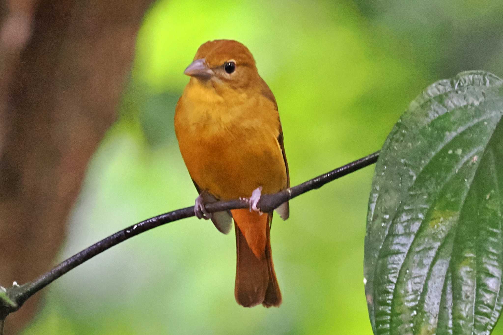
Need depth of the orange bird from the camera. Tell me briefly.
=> Around 416 mm.
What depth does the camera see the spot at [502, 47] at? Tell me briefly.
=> The spot at [502, 47] sits about 443 mm away.
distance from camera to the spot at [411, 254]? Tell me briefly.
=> I'd estimate 303 mm.
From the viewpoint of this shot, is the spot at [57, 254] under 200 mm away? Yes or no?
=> No
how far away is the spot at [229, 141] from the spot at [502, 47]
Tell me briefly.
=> My estimate is 179 mm.
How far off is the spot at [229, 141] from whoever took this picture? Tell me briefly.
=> About 414 mm from the camera.
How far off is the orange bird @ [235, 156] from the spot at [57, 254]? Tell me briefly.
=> Estimated: 142 mm.
